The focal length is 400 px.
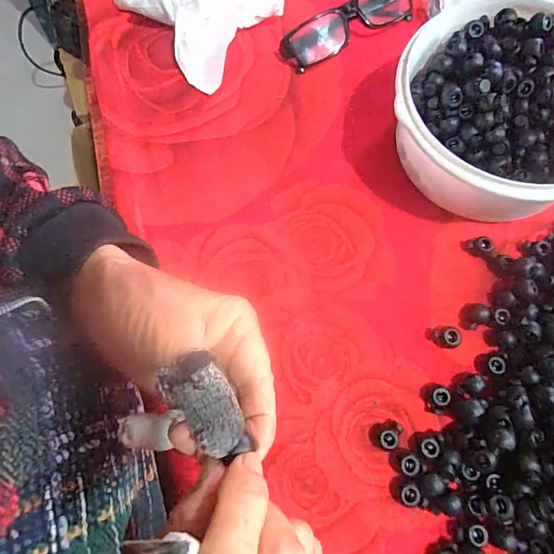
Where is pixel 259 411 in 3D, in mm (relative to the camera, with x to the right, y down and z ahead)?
(-7, 65, 200)

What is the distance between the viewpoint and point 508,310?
0.912ft

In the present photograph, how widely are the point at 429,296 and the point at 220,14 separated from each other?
313mm

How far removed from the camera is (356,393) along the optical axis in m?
0.28

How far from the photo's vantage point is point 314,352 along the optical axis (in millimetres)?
292

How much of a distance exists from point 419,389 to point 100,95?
1.193ft

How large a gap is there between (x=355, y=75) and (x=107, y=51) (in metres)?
0.23

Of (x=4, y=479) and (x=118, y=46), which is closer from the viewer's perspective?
(x=4, y=479)

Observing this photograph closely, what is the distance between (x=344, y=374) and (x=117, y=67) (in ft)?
1.10

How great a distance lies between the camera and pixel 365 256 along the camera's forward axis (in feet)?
1.02

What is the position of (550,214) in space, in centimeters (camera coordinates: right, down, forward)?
(22.0, -5.1, 30.1)

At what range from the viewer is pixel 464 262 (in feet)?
0.99

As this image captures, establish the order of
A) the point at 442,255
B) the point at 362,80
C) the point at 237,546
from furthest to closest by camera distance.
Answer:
the point at 362,80 → the point at 442,255 → the point at 237,546

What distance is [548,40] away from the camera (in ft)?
0.89

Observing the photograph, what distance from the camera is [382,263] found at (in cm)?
30.7

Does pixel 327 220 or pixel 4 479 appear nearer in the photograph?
pixel 4 479

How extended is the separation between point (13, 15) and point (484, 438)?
2403mm

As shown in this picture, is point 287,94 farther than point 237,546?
Yes

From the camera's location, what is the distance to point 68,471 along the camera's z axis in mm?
204

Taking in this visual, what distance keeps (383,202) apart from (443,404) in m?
0.16

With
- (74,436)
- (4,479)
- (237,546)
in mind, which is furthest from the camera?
(74,436)

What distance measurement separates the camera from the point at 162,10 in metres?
0.36

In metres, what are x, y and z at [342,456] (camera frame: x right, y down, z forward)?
(0.045, 0.120, 0.274)
